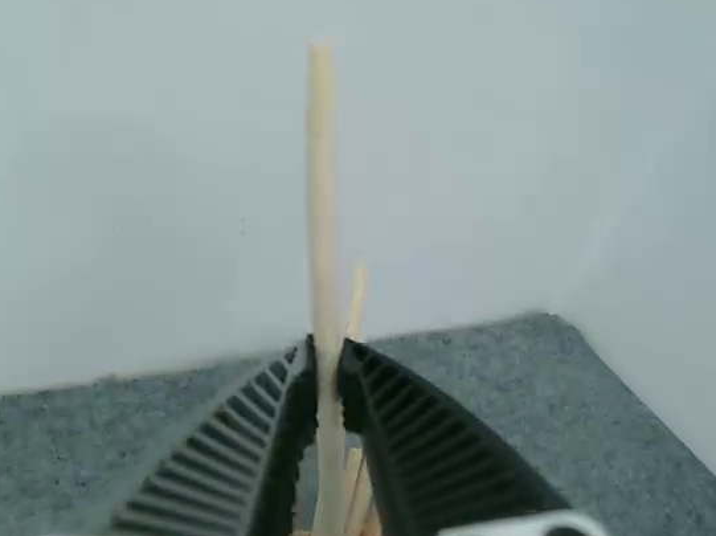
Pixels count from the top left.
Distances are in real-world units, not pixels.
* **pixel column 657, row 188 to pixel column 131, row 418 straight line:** 523 mm
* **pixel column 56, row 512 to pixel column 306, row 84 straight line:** 285 mm
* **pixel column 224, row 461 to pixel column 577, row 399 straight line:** 570 mm
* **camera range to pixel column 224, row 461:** 90 mm
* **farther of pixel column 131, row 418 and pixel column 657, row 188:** pixel column 657, row 188
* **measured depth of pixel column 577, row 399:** 598 mm
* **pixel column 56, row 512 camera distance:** 345 mm
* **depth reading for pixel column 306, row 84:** 351 mm
